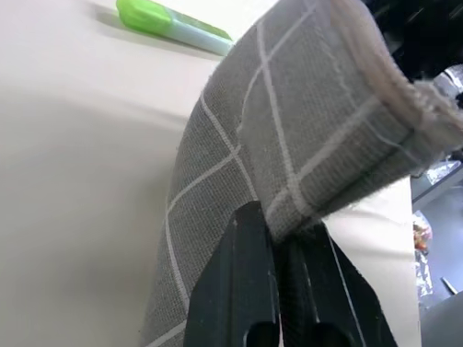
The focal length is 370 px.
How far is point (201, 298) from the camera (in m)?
0.065
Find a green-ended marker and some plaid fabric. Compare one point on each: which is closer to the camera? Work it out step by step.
Green-ended marker: pixel (169, 23), depth ≈ 30.2 cm
Plaid fabric: pixel (306, 124), depth ≈ 7.2 cm
Compare the depths: 7.2 < 30.2
Closer to the camera: plaid fabric
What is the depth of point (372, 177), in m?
0.064
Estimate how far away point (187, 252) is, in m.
0.114
